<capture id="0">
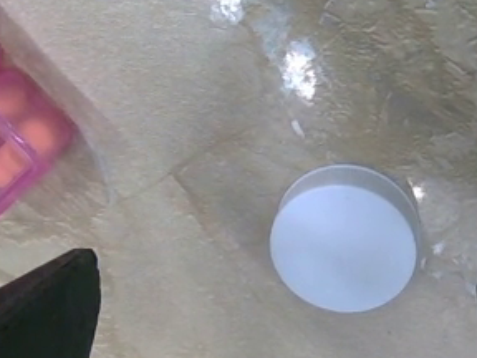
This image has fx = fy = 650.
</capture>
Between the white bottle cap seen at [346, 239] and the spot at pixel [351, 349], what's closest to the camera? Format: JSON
{"value": "white bottle cap seen at [346, 239]"}
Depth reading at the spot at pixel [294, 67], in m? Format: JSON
{"value_m": 0.163}
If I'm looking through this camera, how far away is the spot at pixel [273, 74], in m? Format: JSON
{"value_m": 0.165}
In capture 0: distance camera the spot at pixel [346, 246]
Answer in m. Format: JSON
{"value_m": 0.167}
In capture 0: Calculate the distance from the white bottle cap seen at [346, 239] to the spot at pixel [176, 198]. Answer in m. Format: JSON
{"value_m": 0.051}
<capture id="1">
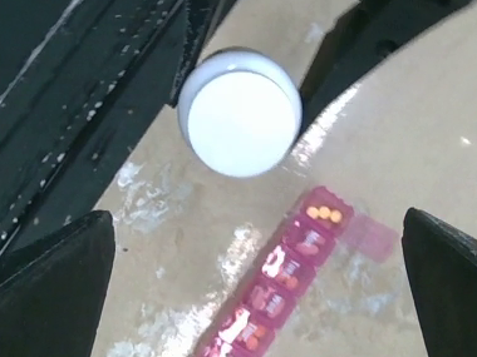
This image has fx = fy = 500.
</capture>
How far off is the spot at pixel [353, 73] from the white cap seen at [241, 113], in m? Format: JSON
{"value_m": 0.056}
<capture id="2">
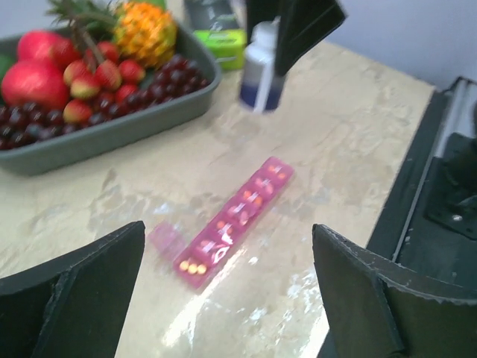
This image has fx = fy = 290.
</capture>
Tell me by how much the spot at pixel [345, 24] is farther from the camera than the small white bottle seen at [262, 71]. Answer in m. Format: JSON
{"value_m": 0.348}
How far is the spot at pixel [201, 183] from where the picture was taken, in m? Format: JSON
{"value_m": 0.400}
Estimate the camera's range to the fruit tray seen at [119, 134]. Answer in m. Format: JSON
{"value_m": 0.390}
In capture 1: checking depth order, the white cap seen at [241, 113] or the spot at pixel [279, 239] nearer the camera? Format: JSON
{"value": "white cap seen at [241, 113]"}
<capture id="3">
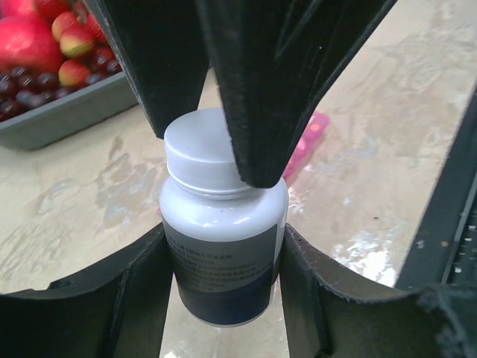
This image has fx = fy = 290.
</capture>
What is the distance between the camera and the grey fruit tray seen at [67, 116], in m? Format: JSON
{"value_m": 0.316}
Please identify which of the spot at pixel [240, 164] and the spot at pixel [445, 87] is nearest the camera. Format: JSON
{"value": "spot at pixel [240, 164]"}
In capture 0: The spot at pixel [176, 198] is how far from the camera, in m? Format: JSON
{"value_m": 0.188}
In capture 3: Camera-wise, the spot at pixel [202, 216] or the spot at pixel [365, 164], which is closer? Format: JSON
{"value": "spot at pixel [202, 216]"}
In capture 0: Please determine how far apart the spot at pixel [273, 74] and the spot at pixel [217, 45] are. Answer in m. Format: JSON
{"value_m": 0.016}
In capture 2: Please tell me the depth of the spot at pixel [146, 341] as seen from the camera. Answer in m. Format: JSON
{"value_m": 0.286}
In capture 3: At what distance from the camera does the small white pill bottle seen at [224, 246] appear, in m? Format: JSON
{"value_m": 0.095}
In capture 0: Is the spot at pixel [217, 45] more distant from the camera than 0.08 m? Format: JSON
{"value": true}
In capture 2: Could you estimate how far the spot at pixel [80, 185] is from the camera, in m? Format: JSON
{"value_m": 0.379}
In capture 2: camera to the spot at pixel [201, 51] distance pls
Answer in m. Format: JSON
{"value_m": 0.476}
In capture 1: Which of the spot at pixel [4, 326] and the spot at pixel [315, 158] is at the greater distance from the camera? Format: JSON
{"value": "spot at pixel [315, 158]"}
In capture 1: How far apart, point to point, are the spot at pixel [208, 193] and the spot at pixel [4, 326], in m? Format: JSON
{"value_m": 0.315}
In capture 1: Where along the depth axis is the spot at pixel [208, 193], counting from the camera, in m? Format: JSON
{"value_m": 0.403}
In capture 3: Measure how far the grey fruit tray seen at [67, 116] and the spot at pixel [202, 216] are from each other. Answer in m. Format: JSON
{"value_m": 0.299}
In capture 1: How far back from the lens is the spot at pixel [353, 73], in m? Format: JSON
{"value_m": 0.198}
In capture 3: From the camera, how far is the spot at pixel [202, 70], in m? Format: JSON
{"value_m": 0.101}
